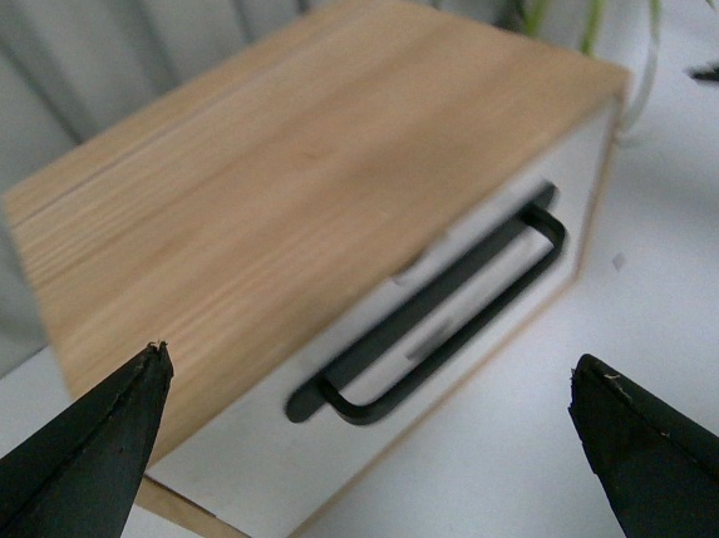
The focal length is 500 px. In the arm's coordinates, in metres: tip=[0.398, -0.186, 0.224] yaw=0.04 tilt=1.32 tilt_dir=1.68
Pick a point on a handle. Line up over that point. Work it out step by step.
Handle: pixel (321, 390)
Going straight down, the gripper lands at: (411, 497)
Offset right in the image ≈ -0.040 m
Offset up in the image ≈ 0.067 m
Image right, in the arm's axes = (cos(yaw), sin(yaw)) = (cos(0.04), sin(0.04)) = (0.999, 0.040)
Image up, in the arm's axes = (-sin(yaw), cos(yaw)) = (-0.040, 0.999)
Move = offset right × image right + offset up × image up = -0.040 × (0.999, 0.040) + 0.067 × (-0.040, 0.999) = (-0.043, 0.065) m
Goal = tip + move = (0.398, -0.186) + (-0.043, 0.065) = (0.355, -0.121) m
Distance to move = √((-0.043)² + 0.065²) = 0.078 m
Lined up already (within 0.02 m)? 0.078 ≥ 0.02, so no
